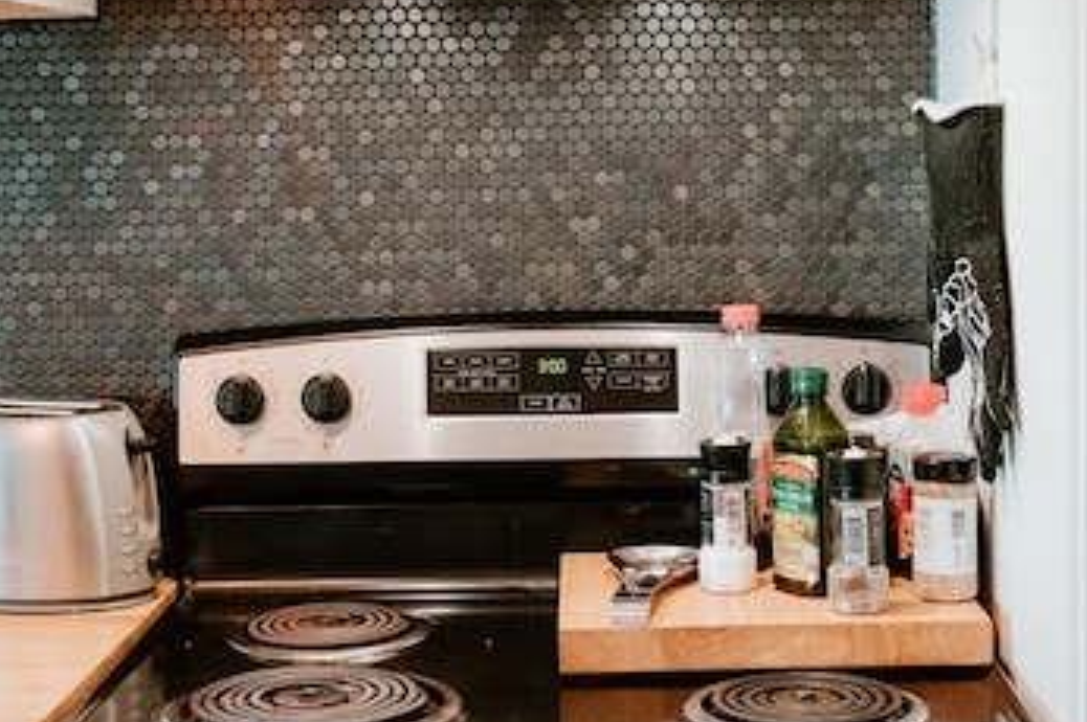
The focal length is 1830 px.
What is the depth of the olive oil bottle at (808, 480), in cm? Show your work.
Edges: (821, 368), (787, 593)
True size ≈ 21.9 cm
Apparent size = √((821 − 787)² + (593 − 368)²) = 228 px
Distance from the camera = focal length × true size / apparent size = 1830 × 21.9 / 228 = 175.8 cm
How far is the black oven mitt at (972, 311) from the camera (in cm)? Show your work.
Edges: (965, 105), (983, 477)
True size ≈ 35.9 cm
Apparent size = √((983 − 965)² + (477 − 105)²) = 372 px
Distance from the camera = focal length × true size / apparent size = 1830 × 35.9 / 372 = 176.6 cm
